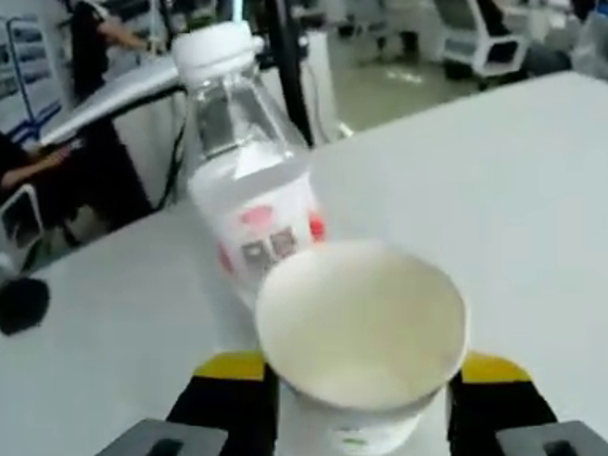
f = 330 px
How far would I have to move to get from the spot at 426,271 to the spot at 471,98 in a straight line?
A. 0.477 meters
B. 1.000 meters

A

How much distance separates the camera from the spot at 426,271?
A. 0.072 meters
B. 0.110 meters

B

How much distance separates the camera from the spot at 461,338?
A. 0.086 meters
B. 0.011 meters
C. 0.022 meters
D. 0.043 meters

A

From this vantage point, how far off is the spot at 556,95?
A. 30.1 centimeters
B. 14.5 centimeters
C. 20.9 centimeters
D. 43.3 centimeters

D

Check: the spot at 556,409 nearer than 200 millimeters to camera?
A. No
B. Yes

B

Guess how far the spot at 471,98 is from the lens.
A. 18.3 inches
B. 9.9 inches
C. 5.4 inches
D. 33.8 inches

A

